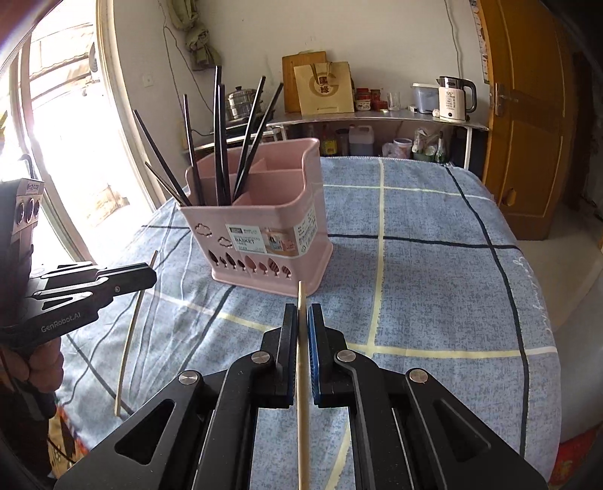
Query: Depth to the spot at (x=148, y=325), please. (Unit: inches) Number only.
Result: 9.5
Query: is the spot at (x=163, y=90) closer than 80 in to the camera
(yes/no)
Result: yes
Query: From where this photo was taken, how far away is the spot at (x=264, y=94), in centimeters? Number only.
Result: 138.0
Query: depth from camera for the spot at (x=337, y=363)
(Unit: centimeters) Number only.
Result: 7.4
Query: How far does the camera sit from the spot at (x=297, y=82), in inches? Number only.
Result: 41.5
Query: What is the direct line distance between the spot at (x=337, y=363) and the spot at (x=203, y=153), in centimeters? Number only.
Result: 168.7
